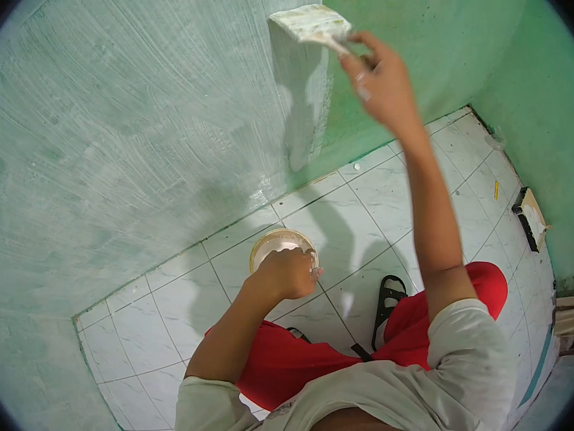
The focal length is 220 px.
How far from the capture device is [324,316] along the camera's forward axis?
2.219 feet

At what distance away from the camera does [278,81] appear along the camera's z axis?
0.35m

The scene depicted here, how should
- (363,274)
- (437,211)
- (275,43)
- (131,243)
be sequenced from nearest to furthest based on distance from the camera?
(437,211) → (275,43) → (131,243) → (363,274)

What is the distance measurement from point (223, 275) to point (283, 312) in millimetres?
249

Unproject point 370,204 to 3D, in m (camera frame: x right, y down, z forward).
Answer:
(0.317, -0.043, 0.803)

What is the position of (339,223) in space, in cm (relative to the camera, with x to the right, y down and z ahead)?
(18.9, 3.0, 78.2)

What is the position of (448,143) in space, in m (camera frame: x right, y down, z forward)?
(0.855, -0.379, 0.893)

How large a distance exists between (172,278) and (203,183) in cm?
46.1

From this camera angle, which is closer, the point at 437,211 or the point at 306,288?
the point at 437,211

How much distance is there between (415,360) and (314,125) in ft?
1.91

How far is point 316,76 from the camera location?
1.240 feet

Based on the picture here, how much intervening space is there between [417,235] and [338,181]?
577 millimetres

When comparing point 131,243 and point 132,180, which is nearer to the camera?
point 132,180

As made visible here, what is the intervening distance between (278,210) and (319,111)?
0.42 meters

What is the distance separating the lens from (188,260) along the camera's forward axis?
758mm

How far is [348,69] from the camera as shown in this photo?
19.9 centimetres

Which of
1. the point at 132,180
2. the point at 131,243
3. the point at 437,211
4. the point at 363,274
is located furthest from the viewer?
the point at 363,274

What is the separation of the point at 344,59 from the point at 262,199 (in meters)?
0.58

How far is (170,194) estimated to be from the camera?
0.46 m

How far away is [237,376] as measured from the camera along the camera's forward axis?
11.09 inches

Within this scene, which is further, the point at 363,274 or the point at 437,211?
the point at 363,274

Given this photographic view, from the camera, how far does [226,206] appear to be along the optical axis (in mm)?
671

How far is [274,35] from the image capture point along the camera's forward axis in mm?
256
